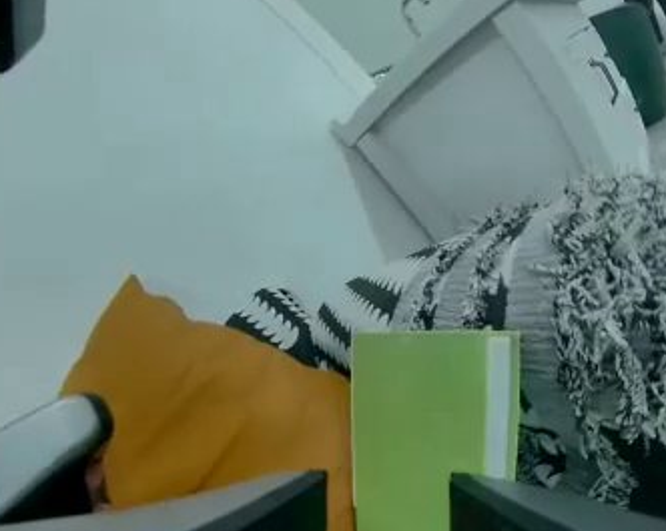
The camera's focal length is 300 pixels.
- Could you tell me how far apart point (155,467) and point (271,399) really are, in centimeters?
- 15.8 centimeters.
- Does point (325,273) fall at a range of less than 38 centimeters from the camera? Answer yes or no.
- No.
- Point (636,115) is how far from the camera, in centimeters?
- 76.9 centimeters.
